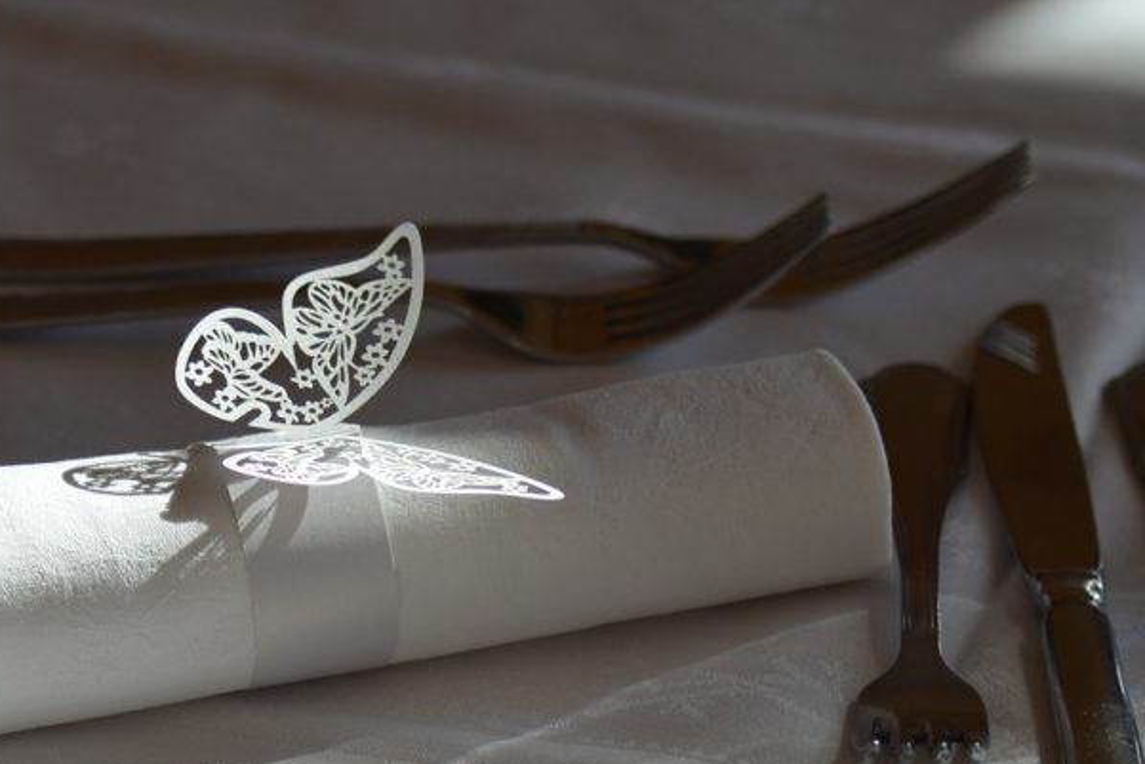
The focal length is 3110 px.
1. To grasp the white butterfly napkin ring at <330, 378>, what opening width is needed in cm? Number only.
6.8
2. For this image, determine the depth of the rolled white napkin at <237, 578>. Report lengths in cm. Number only.
50.9
3. Give me the direct distance from the rolled white napkin at <237, 578> to the silver fork at <193, 298>. Report lengths in cm. Number only.
12.4
4. Depth of the white butterfly napkin ring at <330, 378> from the viewer in cm? Number only.
52.9
5. the depth at the silver fork at <193, 298> in cm? Number only.
62.0
